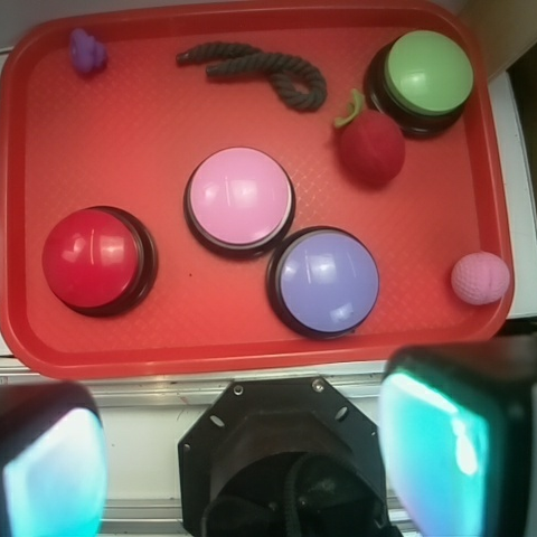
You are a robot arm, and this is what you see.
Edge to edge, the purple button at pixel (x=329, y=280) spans 3.2 in.
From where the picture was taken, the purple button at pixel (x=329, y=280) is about 10.3 in away.
